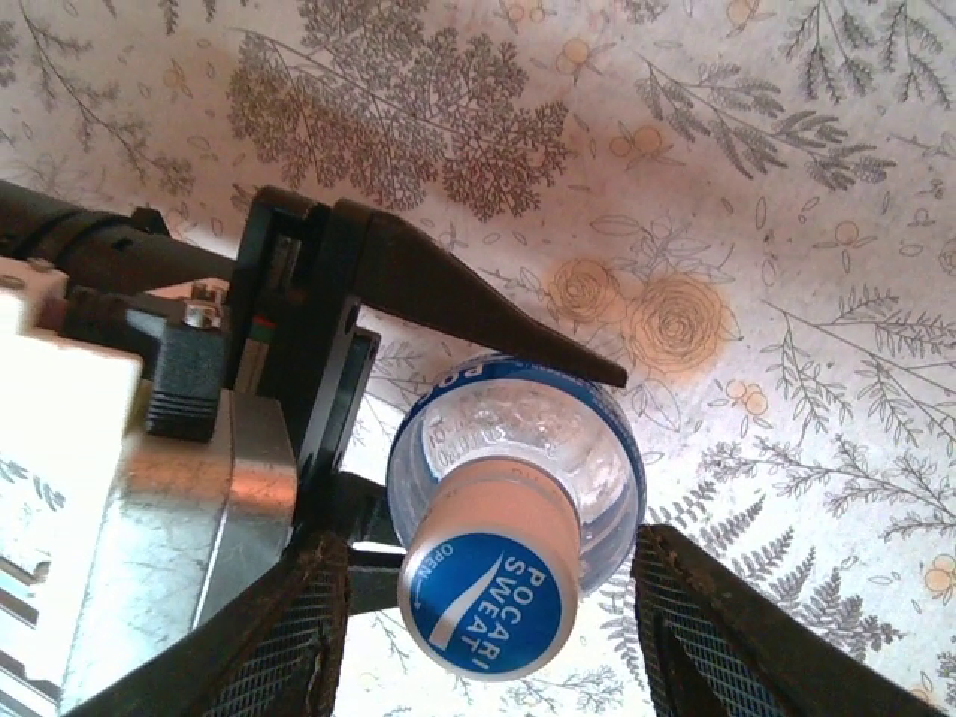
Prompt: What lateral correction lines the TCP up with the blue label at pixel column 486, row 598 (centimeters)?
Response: left by 0.1 cm

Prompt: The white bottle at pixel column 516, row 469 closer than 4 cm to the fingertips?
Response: yes

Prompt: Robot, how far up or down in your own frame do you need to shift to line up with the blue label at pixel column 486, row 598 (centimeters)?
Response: down by 0.4 cm

